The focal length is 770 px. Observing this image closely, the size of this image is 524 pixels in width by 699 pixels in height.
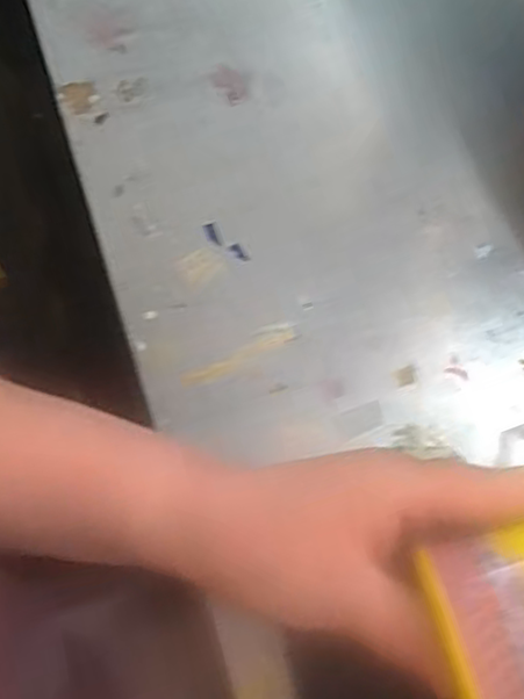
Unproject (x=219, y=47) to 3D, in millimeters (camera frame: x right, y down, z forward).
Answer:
(-32, -232, 575)

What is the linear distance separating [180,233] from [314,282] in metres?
0.10

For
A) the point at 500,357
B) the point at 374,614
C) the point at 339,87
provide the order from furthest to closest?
the point at 339,87 → the point at 500,357 → the point at 374,614

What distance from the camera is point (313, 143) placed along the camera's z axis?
524mm

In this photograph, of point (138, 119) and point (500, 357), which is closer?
point (500, 357)

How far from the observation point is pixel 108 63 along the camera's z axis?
57.0 cm

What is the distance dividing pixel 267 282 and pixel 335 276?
0.139 ft

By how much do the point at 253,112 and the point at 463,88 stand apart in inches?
6.10

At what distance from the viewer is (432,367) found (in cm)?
45.5

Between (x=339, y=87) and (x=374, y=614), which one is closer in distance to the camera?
(x=374, y=614)

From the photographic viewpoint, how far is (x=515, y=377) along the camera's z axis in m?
0.45

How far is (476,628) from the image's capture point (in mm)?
246

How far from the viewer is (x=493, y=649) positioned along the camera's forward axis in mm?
243

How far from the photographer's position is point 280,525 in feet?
0.93

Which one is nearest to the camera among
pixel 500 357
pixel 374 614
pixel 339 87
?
pixel 374 614

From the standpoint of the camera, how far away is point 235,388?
1.513 ft

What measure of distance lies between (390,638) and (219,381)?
223 mm

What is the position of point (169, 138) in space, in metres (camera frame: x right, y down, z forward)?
(-0.065, -0.151, 0.540)

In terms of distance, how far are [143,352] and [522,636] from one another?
29.2cm

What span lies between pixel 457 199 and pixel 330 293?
11.1cm

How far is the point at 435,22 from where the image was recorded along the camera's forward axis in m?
0.58

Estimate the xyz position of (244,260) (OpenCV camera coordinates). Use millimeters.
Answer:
(-10, -59, 494)
